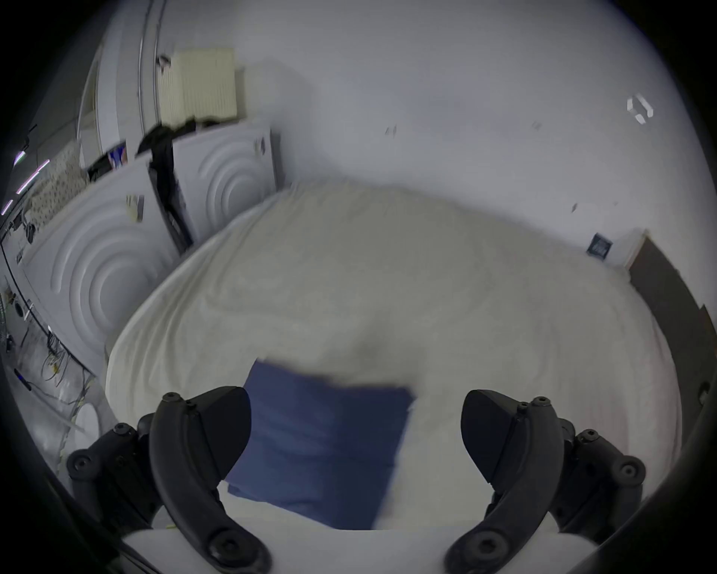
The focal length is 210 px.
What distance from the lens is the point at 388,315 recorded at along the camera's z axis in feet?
1.292

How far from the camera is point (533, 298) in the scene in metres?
0.435

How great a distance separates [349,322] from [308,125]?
1123 millimetres

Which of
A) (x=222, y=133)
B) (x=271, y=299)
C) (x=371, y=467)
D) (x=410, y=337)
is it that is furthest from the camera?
(x=222, y=133)

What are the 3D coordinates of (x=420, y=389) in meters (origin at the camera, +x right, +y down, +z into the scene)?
(0.095, 0.156, 0.296)

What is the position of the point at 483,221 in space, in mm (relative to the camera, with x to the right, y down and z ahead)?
(503, -267, 737)

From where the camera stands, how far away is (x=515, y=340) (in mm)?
350

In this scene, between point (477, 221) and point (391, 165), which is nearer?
point (477, 221)

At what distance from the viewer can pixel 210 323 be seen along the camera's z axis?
0.353 m

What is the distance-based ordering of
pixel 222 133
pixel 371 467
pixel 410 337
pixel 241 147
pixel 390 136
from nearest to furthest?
1. pixel 371 467
2. pixel 410 337
3. pixel 222 133
4. pixel 241 147
5. pixel 390 136

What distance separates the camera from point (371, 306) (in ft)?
1.334

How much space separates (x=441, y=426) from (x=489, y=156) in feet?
3.399

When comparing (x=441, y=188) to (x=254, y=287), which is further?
(x=441, y=188)

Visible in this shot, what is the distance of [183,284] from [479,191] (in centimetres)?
119.9

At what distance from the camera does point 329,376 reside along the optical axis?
306 millimetres

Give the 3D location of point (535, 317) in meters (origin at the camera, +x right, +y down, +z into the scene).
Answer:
(0.420, 0.070, 0.390)

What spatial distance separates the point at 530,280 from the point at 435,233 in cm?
32.7

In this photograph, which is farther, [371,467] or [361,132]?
[361,132]

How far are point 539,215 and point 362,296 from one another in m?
1.032

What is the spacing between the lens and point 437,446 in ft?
0.765

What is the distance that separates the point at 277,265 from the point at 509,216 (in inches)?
41.79

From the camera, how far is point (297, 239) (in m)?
0.558

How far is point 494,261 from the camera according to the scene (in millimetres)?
539
